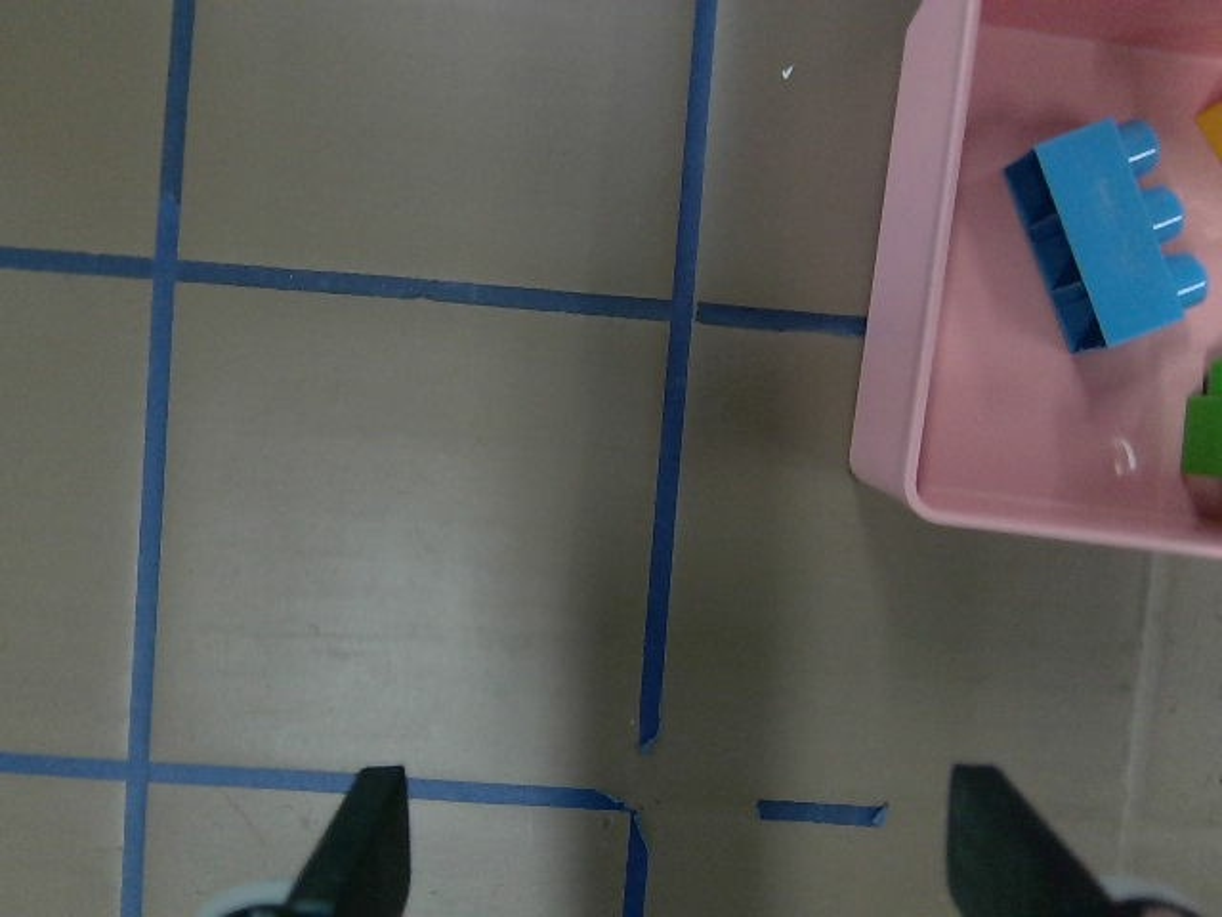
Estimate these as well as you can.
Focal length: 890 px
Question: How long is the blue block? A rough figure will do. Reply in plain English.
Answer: around 0.09 meters

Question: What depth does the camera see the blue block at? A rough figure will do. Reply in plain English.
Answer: The depth is 0.39 meters.

